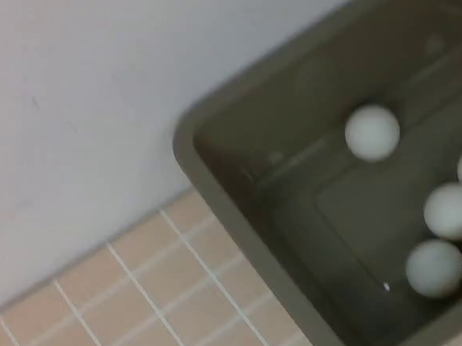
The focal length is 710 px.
Question: Jaw opening for the ball seen at 372,125 in centimeters? No need to be exact. Format: JSON
Answer: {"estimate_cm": 4}

